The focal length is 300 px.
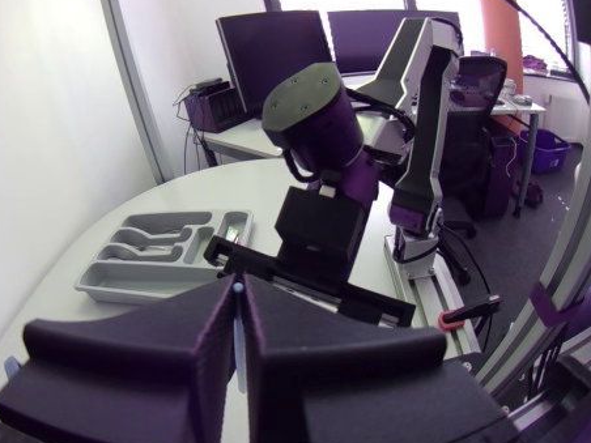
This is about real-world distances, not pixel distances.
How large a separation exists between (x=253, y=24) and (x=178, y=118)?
716mm

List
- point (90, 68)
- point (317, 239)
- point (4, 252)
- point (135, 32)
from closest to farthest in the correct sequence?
point (317, 239) → point (4, 252) → point (90, 68) → point (135, 32)

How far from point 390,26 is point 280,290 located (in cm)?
186.7

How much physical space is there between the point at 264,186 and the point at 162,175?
42.4 cm

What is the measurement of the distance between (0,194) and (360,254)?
89.3 cm

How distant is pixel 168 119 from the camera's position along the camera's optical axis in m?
1.456

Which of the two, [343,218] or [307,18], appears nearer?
[343,218]

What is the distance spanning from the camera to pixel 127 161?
1.111 meters

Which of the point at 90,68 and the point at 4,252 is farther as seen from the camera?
the point at 90,68

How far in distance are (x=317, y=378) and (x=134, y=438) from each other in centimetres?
2.8

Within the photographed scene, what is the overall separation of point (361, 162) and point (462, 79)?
2.012m

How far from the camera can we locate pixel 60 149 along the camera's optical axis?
71.5 cm

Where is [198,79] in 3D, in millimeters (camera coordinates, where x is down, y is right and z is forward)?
(-1121, -734, 2039)

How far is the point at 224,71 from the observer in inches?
80.25

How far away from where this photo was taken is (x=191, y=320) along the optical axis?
59 millimetres

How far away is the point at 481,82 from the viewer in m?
1.564

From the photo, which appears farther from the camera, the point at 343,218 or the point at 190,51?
the point at 190,51

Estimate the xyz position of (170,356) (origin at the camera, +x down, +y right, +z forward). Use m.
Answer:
(0.021, -0.018, 0.038)

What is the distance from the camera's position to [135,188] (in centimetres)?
116.3

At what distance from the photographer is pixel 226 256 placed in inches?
8.66

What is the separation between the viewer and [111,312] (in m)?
0.502

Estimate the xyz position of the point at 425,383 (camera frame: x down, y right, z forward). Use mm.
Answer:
(27, 23, 41)

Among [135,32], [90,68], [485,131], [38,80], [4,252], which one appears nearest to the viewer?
[4,252]
